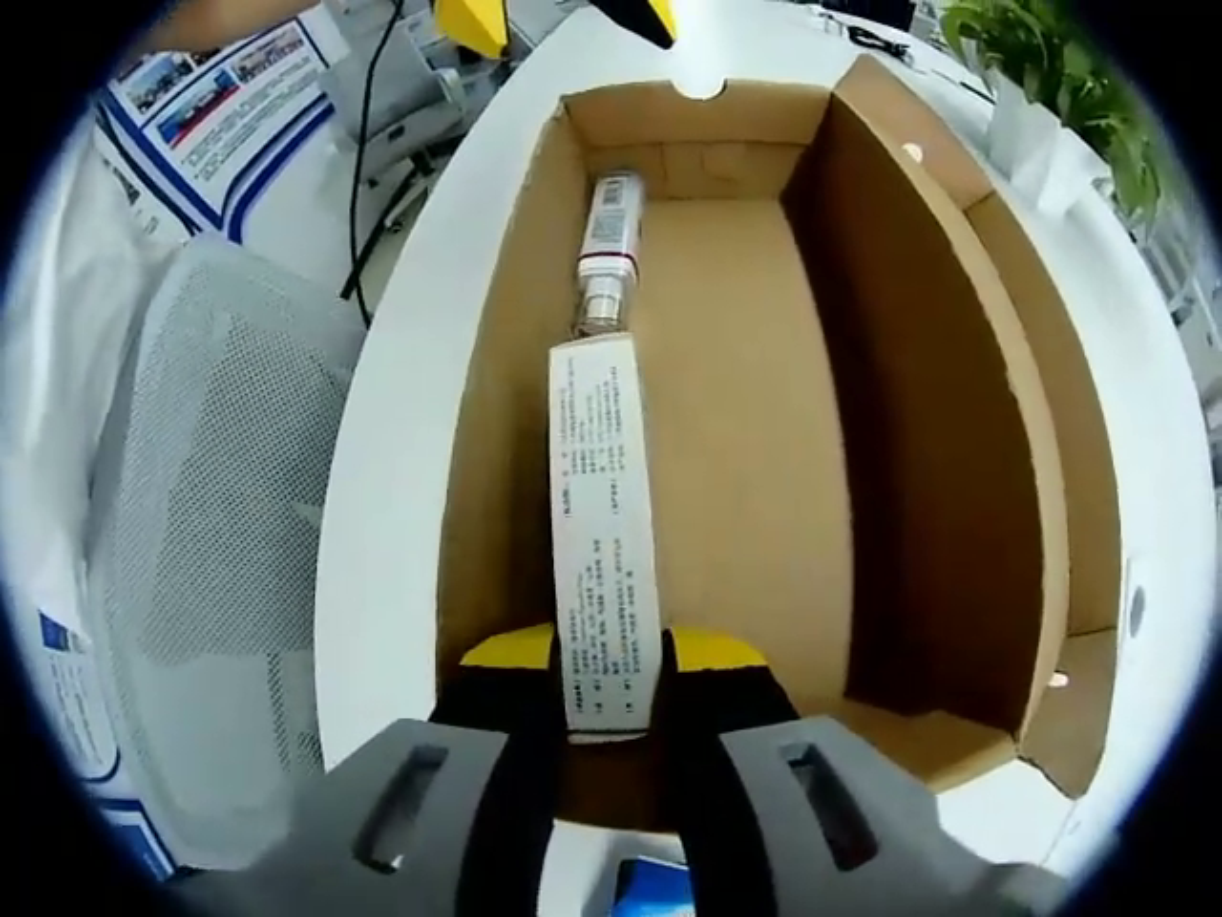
Q1. Which is the closer of the two, the long white carton at (606, 535) or the small bottle at (606, 249)?
A1. The long white carton.

Q2. Report the depth value at the open shoe box at (755, 383). A rough figure will do.
A2. 18 cm.

